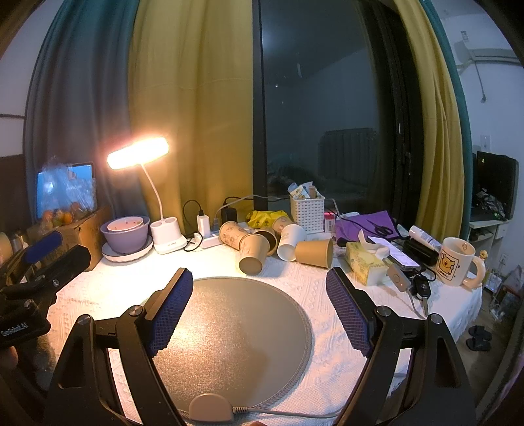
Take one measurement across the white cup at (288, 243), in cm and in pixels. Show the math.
True span ≈ 9.9 cm
Edge pixels: (281, 259), (298, 225)
Span in pixels = √((298 − 281)² + (259 − 225)²) = 38 px
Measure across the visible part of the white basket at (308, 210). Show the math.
True span ≈ 10.2 cm
Edge pixels: (291, 215), (323, 214)
Span in pixels = √((323 − 291)² + (215 − 214)²) = 32 px
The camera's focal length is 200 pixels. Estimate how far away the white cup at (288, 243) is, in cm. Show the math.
Depth = focal length × true span / span in pixels = 200 × 9.9 / 38 = 52.1 cm
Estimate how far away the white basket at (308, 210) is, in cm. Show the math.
Depth = focal length × true span / span in pixels = 200 × 10.2 / 32 = 63.7 cm
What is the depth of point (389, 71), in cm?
74.4
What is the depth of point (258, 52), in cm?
51.0
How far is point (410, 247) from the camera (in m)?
0.418
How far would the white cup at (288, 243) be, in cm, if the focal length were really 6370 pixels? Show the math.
Depth = focal length × true span / span in pixels = 6370 × 9.9 / 38 = 1659.6 cm
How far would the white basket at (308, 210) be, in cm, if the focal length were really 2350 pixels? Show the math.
Depth = focal length × true span / span in pixels = 2350 × 10.2 / 32 = 749.1 cm
